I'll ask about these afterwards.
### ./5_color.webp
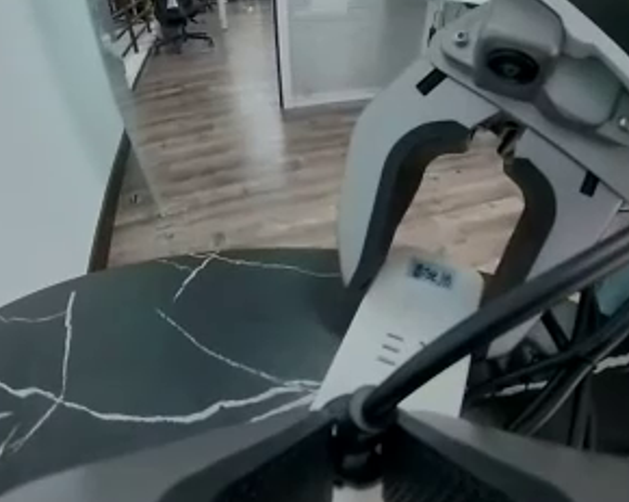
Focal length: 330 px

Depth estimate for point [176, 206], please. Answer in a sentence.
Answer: The distance from the camera to point [176, 206] is 1.40 m.
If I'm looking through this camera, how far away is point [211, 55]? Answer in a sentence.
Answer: Seen from the camera, point [211, 55] lies at a depth of 2.81 m.
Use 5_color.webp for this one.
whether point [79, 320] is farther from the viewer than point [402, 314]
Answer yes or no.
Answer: yes
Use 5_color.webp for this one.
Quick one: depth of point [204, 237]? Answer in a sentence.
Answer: Point [204, 237] sits 1.28 m from the camera.
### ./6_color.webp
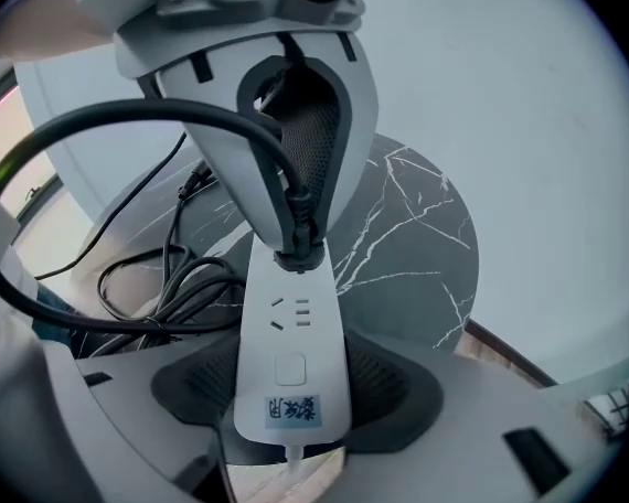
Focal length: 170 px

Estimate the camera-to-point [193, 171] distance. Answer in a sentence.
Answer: The camera is separated from point [193, 171] by 0.21 m.
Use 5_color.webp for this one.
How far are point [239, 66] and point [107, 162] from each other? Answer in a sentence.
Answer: Point [239, 66] and point [107, 162] sit about 1.71 m from each other.
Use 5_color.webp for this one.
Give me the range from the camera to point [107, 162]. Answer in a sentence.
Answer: Along the camera's viewing axis, point [107, 162] is 1.36 m out.
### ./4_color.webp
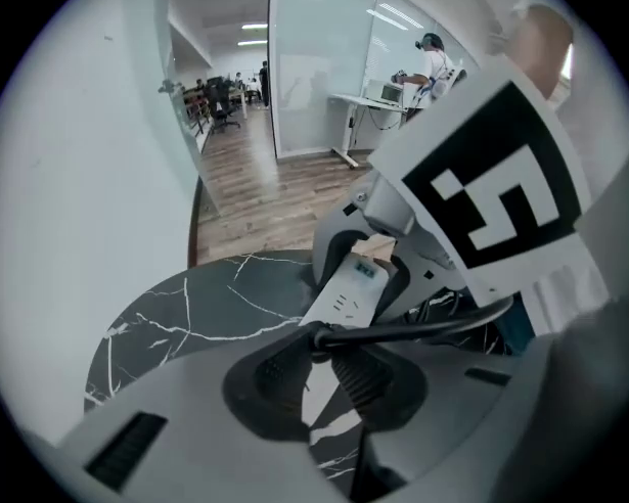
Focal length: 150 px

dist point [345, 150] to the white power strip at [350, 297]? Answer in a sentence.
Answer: The real-world distance between point [345, 150] and the white power strip at [350, 297] is approximately 2.31 m.
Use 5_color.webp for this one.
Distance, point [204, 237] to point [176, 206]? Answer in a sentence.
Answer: Measured in 3D, the distance from point [204, 237] to point [176, 206] is 0.25 m.
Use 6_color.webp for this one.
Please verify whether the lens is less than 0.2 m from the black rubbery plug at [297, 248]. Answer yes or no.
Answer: yes
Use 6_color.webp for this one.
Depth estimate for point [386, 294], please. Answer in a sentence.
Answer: The camera sees point [386, 294] at a depth of 0.12 m.
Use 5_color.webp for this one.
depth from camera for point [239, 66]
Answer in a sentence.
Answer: The range from the camera to point [239, 66] is 2.57 m.
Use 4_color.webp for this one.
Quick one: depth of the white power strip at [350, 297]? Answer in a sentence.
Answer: The distance from the camera to the white power strip at [350, 297] is 0.15 m.
